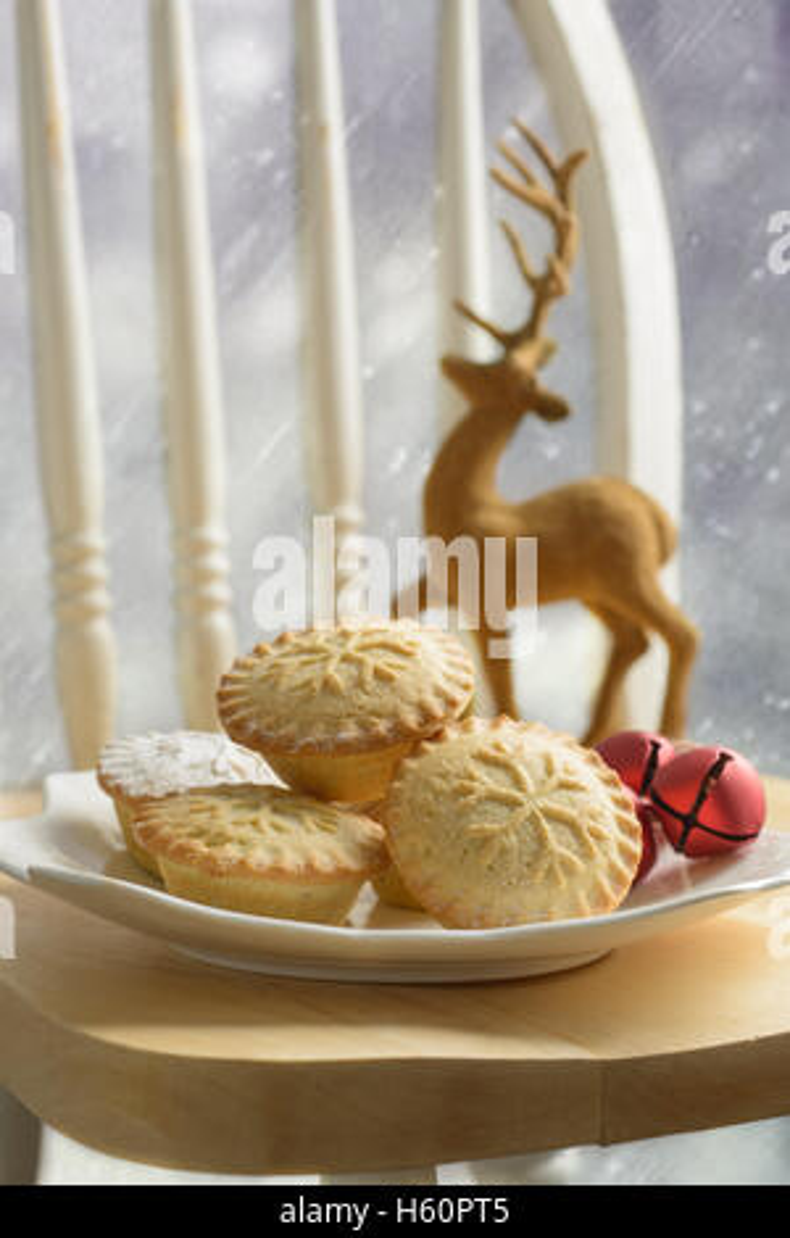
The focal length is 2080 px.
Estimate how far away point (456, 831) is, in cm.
48.2
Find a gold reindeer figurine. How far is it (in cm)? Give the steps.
Location: (567, 517)
Endpoints: (514, 122), (604, 733)
Apparent size = √((604 − 514)² + (733 − 122)²) = 618 px
Real size ≈ 21.5 cm
Distance = focal length × real size ÷ apparent size = 2080 × 21.5 ÷ 618 = 72.4 cm
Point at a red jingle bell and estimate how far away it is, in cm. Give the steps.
Location: (709, 802)
Endpoints: (651, 794), (764, 807)
Apparent size = √((764 − 651)² + (807 − 794)²) = 114 px
Real size ≈ 2.8 cm
Distance = focal length × real size ÷ apparent size = 2080 × 2.8 ÷ 114 = 51.1 cm
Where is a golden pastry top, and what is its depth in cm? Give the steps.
Location: (512, 825)
Endpoints: (388, 804), (641, 849)
Apparent size = √((641 − 388)² + (849 − 804)²) = 257 px
Real size ≈ 6.0 cm
Distance = focal length × real size ÷ apparent size = 2080 × 6.0 ÷ 257 = 48.6 cm
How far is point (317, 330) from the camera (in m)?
0.765
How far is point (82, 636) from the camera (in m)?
0.736
